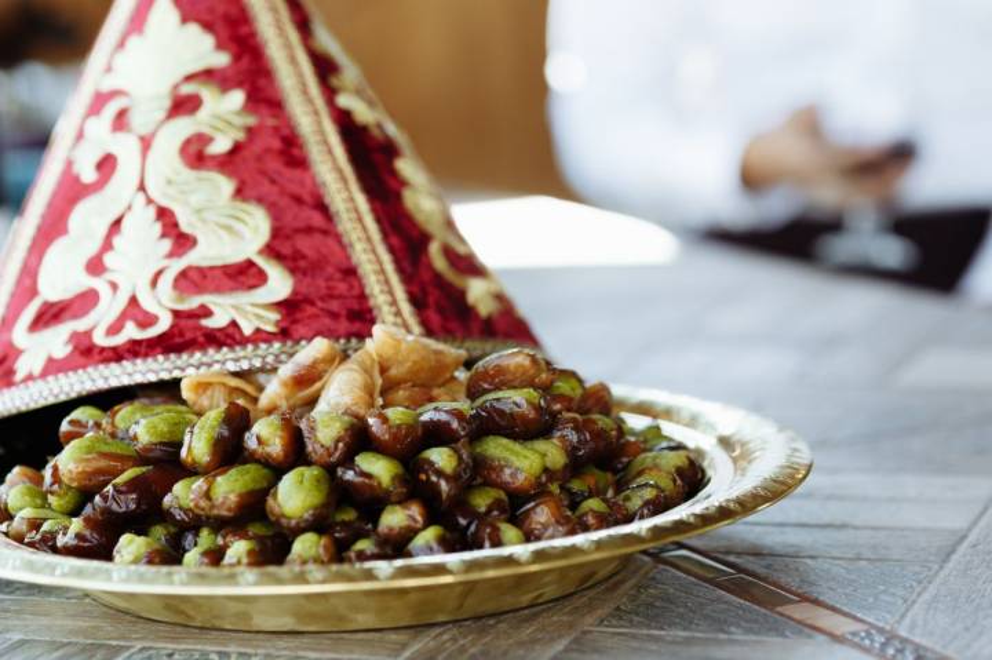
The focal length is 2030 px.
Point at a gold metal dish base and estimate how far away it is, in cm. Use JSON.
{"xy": [367, 602], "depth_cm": 80.3}
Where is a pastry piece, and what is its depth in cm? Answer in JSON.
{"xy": [412, 358], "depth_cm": 91.6}
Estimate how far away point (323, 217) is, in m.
1.011
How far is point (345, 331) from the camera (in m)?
0.983
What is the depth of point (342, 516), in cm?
81.4
